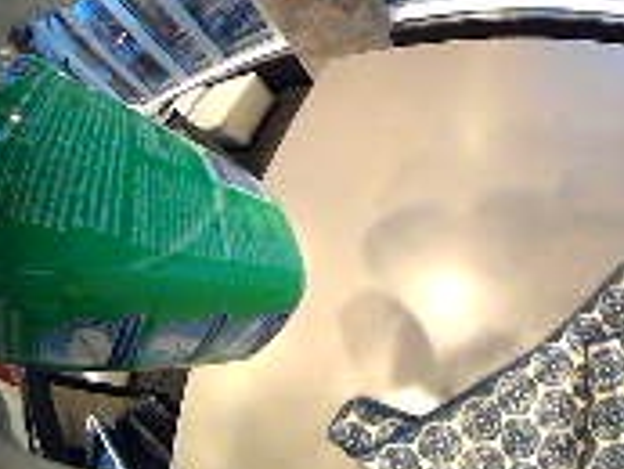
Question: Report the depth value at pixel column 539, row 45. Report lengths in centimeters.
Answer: 29.6 centimeters

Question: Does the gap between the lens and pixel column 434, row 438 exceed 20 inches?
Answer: no

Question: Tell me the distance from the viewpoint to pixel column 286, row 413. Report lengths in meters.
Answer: 0.313 meters

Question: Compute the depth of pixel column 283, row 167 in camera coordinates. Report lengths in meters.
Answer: 0.493 meters

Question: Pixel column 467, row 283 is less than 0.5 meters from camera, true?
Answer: yes

